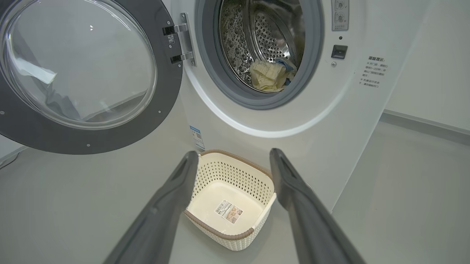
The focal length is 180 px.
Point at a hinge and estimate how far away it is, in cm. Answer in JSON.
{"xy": [181, 28], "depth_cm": 47.9}
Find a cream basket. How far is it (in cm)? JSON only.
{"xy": [234, 194], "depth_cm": 63.1}
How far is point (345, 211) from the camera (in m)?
0.56
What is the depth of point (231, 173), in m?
0.64
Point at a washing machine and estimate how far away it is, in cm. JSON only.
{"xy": [103, 57], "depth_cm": 38.8}
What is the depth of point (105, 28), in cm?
36.7
